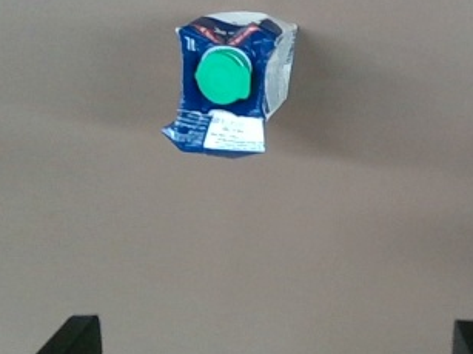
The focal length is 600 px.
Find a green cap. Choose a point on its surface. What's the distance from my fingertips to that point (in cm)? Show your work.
Where the fingertips would meet: at (283, 334), depth ~ 16.4 cm
Green cap: at (224, 68), depth ~ 36.2 cm
Forward = object depth - fingertip depth = 36.2 - 16.4 = 19.8 cm
Right of the fingertips ~ -4.9 cm
Down from the fingertips ~ -9.0 cm
Straight-line distance = sqrt(forward**2 + right**2 + down**2) = sqrt(19.8**2 + (-4.9)**2 + (-9.0)**2) = 22.3 cm
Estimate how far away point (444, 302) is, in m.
0.60
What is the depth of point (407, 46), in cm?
54.6
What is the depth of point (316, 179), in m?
0.57
